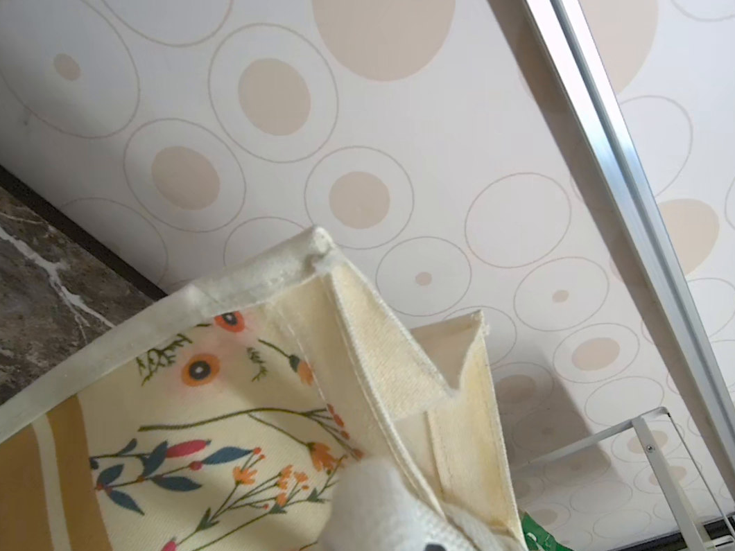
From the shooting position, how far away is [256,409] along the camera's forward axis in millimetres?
171

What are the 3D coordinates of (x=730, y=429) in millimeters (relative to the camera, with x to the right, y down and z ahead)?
(494, 196, 590)

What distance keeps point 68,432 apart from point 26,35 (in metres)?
0.324

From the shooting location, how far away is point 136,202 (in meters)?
0.453

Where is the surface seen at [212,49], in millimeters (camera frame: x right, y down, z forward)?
(-118, -162, 378)

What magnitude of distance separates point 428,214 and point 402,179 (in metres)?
0.044

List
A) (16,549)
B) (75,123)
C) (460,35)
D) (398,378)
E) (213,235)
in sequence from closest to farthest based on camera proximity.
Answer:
(398,378)
(16,549)
(460,35)
(75,123)
(213,235)

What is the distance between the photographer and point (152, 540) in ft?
0.543

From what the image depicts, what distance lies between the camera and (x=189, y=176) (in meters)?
0.439

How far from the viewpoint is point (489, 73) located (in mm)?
382

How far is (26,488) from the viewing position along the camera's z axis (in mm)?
192

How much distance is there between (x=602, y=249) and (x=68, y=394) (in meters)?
0.470

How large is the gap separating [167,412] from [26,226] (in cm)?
31.5

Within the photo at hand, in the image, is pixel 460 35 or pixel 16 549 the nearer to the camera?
pixel 16 549

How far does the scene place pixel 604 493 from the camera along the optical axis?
75.6 cm

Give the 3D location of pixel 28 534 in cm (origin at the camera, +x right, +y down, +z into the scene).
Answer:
(-13.3, 9.6, 18.5)

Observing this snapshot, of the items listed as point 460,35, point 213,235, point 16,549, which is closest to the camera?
point 16,549

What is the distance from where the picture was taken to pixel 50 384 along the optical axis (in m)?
0.193

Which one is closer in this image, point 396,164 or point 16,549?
point 16,549

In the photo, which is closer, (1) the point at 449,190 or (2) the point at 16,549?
(2) the point at 16,549

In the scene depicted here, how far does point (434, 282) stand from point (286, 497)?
36.0cm

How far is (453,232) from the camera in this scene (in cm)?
47.1

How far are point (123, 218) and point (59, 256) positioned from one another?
0.070m
